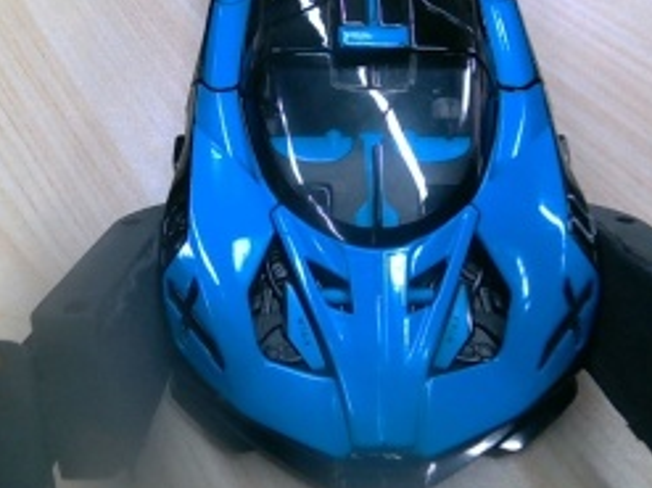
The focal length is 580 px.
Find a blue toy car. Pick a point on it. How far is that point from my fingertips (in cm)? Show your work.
Where the fingertips would meet: pixel (364, 241), depth ≈ 11.2 cm
Blue toy car: pixel (378, 233), depth ≈ 8.9 cm
Forward = object depth − fingertip depth = 8.9 − 11.2 = -2.3 cm
Right of the fingertips ≈ 0.0 cm
Down from the fingertips ≈ -0.3 cm
Straight-line distance = √(forward² + right² + down²) = √((-2.3)² + 0.0² + (-0.3)²) = 2.3 cm
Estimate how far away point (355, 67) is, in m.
0.095
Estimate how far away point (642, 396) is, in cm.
7.1
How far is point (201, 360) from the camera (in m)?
0.084
